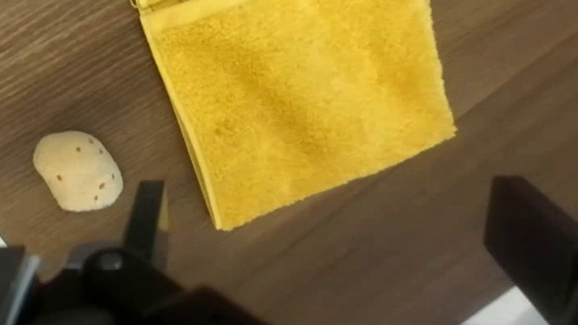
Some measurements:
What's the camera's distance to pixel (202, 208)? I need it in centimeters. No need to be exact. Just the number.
40

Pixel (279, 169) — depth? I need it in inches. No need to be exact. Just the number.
16

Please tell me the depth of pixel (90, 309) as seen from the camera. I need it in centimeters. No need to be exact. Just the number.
10

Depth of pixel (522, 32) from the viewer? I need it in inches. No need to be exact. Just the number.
17

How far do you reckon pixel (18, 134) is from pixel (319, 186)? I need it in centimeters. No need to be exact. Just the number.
20

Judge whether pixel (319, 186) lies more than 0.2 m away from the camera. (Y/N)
Y

